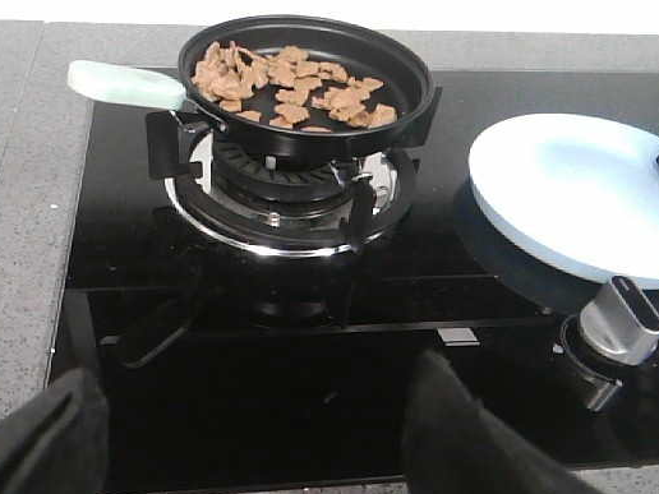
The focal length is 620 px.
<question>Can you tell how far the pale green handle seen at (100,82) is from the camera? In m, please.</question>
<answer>Around 0.315 meters.</answer>
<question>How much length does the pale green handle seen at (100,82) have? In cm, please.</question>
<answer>I make the pale green handle seen at (100,82) about 6.2 centimeters.</answer>
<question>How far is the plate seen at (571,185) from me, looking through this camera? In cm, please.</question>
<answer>Looks like 47.3 centimeters.</answer>
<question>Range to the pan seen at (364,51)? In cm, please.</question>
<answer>I'd say 45.5 centimeters.</answer>
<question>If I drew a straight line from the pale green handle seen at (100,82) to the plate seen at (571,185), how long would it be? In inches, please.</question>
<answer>They're about 13.8 inches apart.</answer>
